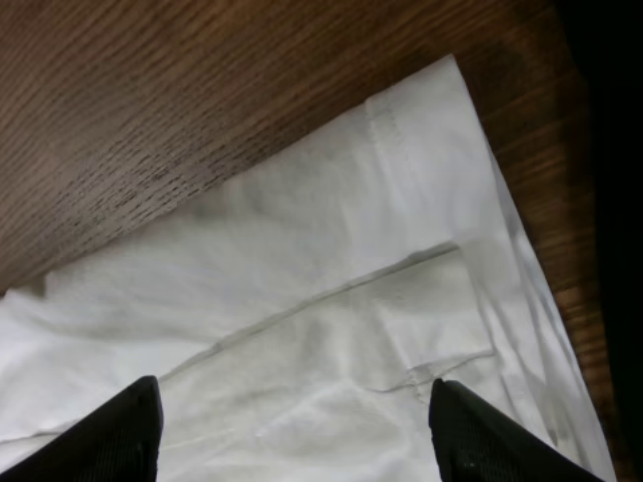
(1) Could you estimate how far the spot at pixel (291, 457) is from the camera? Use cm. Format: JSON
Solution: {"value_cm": 16.9}
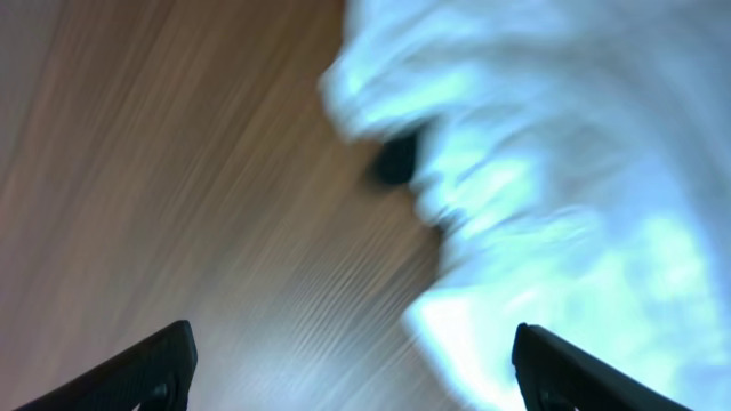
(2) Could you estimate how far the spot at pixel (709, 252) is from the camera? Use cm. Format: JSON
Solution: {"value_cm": 15.9}
